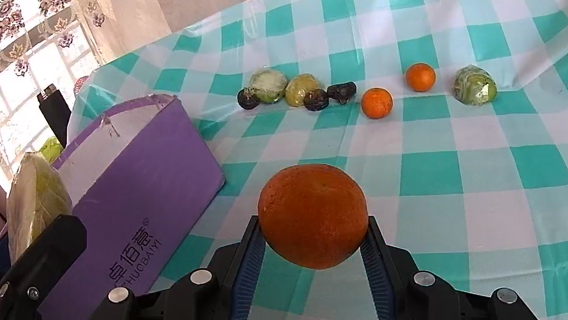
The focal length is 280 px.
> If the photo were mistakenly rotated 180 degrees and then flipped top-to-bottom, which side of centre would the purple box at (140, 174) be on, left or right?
right
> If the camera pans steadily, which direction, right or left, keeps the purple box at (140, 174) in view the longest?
left
